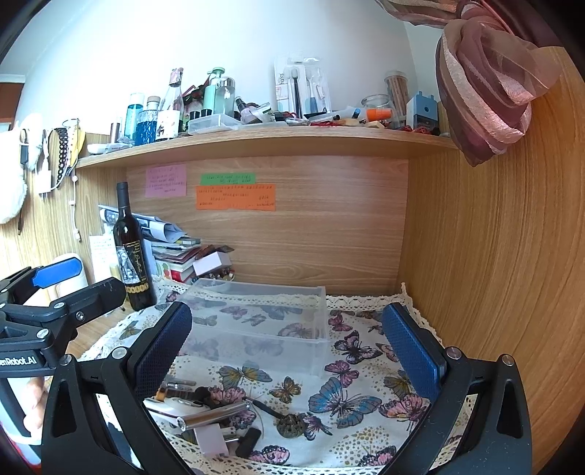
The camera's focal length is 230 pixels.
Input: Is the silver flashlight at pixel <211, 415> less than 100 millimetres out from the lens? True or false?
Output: false
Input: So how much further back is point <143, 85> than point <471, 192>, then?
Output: Taking point <471, 192> as the reference, point <143, 85> is farther away by 232 millimetres.
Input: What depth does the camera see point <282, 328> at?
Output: In this image, the depth of point <282, 328> is roughly 404 millimetres.
